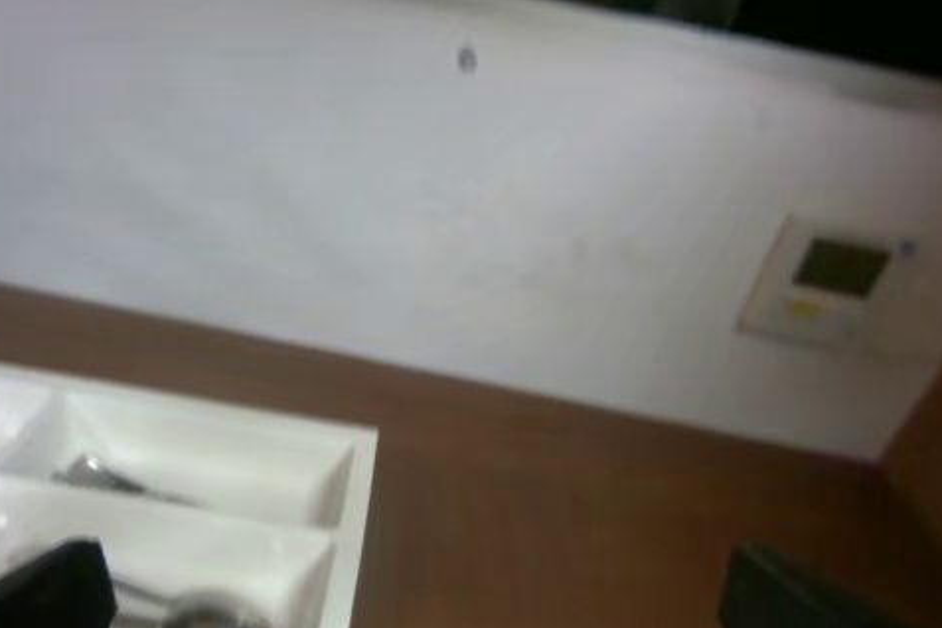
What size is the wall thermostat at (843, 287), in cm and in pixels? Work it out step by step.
Real size ≈ 14.7 cm
Edge pixels: (760, 273), (899, 297)
Apparent size = sqrt((899 - 760)^2 + (297 - 273)^2) = 141 px
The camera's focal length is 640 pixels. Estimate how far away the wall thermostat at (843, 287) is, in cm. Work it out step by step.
Depth = focal length * real size / apparent size = 640 * 14.7 / 141 = 66.7 cm
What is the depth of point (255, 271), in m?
0.708
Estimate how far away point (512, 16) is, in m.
0.570
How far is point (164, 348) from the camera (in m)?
0.684
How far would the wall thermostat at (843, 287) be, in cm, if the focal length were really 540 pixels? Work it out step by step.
Depth = focal length * real size / apparent size = 540 * 14.7 / 141 = 56.3 cm
